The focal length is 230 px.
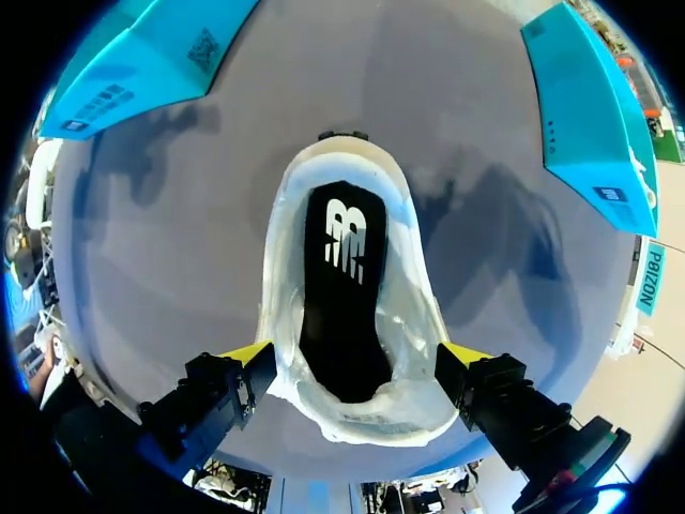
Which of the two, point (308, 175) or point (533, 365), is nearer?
point (308, 175)

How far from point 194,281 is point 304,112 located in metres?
0.20

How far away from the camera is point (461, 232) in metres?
0.21

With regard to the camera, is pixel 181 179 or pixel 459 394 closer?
pixel 459 394

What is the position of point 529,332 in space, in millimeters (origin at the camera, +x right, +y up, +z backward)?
(258, -104, -253)

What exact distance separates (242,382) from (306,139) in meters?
0.19

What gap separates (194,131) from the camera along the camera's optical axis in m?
0.16

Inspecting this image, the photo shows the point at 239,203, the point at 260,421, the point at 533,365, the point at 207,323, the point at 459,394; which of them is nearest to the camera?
the point at 459,394

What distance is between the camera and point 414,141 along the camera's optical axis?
184 mm

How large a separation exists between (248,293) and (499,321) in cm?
29.3

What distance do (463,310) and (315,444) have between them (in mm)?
297

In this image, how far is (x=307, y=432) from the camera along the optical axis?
254 millimetres

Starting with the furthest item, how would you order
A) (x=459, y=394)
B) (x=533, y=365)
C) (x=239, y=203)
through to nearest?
(x=533, y=365)
(x=239, y=203)
(x=459, y=394)

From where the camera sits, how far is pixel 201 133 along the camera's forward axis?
0.16 m

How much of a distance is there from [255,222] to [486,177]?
23.5 centimetres

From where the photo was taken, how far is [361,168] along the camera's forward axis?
0.08m

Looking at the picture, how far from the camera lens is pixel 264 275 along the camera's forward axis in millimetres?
117

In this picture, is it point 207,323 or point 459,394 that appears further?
point 207,323

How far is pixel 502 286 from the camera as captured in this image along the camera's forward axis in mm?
228

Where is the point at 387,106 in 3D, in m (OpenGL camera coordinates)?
(0.029, 0.147, -0.173)

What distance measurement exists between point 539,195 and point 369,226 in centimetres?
23.8

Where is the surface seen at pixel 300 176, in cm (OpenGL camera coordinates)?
(-2.4, 3.6, -8.6)

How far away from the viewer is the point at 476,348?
0.24m
